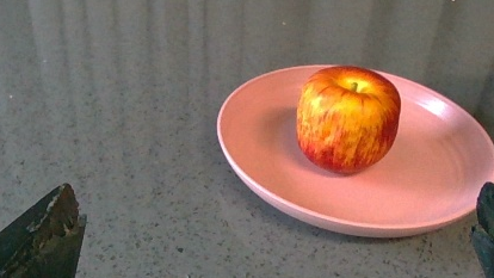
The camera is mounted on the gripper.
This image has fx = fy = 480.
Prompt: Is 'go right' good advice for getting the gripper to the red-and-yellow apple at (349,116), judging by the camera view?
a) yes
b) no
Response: a

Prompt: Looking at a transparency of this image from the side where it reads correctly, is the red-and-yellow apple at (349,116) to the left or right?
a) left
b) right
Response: b

